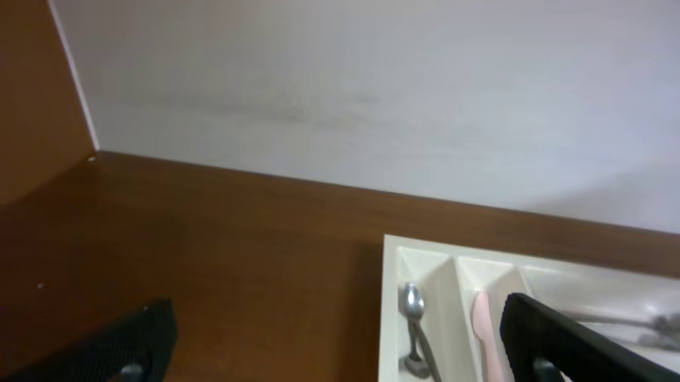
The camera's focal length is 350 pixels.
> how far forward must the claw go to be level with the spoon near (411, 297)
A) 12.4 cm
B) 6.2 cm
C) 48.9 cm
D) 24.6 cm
D) 24.6 cm
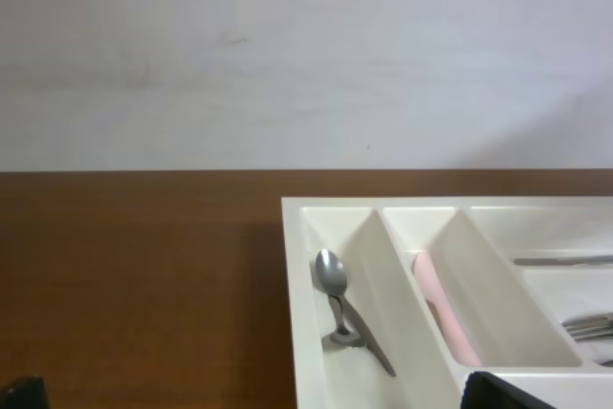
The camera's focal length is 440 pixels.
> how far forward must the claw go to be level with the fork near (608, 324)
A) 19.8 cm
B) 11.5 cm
A) 19.8 cm
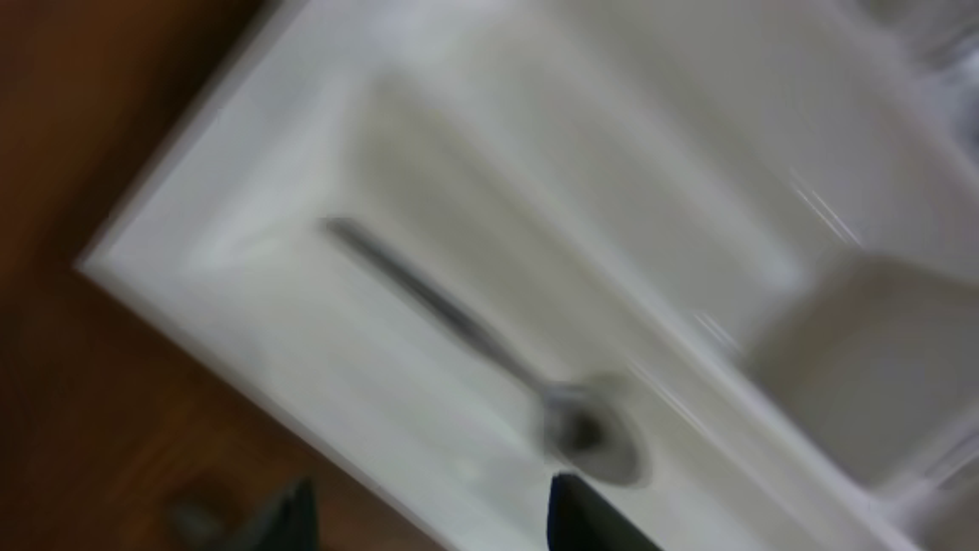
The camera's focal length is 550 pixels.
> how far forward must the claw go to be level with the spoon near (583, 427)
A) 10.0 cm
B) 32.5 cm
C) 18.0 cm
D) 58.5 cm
A) 10.0 cm
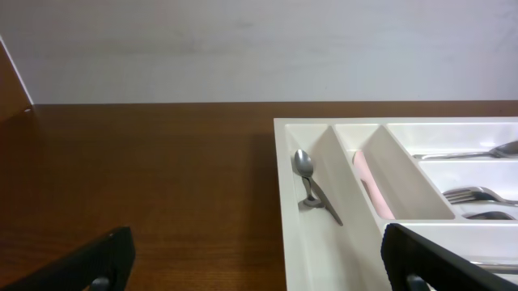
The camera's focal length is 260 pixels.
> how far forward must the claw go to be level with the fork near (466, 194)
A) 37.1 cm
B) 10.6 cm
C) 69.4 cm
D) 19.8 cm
D) 19.8 cm
